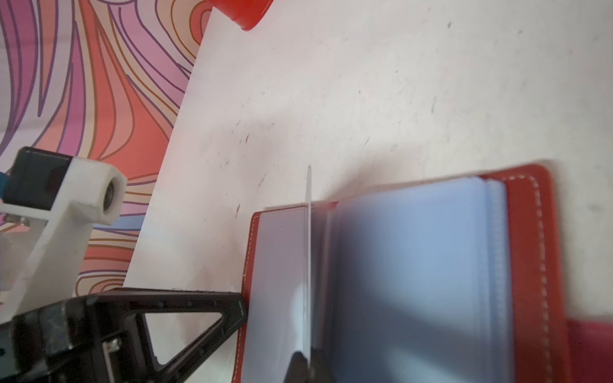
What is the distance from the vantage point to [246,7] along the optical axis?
12.40 inches

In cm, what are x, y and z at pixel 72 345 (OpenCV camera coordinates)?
(-9.7, 5.9, 11.5)

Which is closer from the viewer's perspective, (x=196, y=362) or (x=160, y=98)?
(x=196, y=362)

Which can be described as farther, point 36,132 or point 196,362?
point 36,132

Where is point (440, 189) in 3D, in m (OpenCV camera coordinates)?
(0.048, 0.000, 0.103)

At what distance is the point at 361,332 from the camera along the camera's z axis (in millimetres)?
112

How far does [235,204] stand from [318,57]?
126mm

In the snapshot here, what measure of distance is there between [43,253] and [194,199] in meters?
0.18

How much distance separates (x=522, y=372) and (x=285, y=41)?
262mm

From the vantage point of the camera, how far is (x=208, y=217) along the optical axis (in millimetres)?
280

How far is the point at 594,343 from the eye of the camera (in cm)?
6.9

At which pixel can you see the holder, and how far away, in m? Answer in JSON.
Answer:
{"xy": [420, 302], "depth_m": 0.098}

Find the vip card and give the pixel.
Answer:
(308, 257)

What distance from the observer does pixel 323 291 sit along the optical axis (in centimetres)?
12.9

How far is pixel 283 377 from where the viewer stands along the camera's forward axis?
138 millimetres

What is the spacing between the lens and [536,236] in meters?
0.08

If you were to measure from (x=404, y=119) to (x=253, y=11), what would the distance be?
0.26 meters

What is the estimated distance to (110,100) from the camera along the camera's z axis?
495 mm

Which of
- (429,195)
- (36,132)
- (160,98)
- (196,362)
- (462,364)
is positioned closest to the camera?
(462,364)
